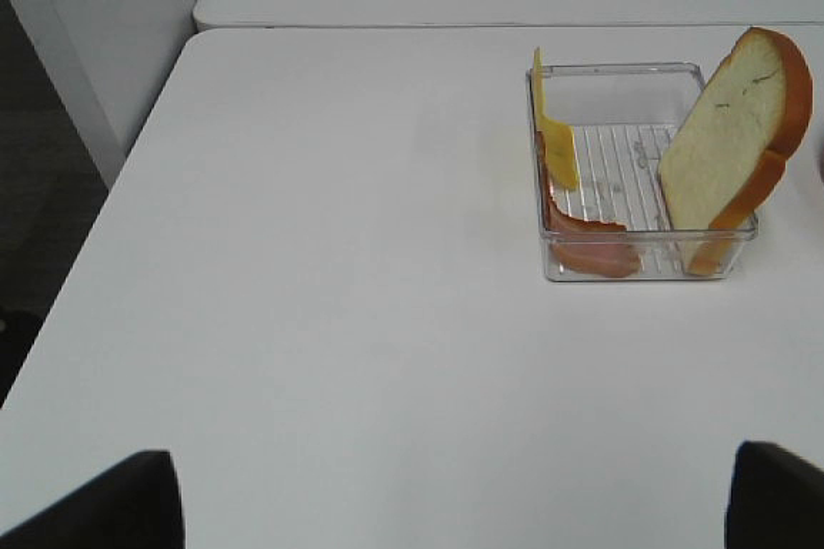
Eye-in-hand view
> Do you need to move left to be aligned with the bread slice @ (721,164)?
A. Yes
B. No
B
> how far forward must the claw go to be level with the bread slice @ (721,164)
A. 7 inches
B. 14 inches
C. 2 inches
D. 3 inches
B
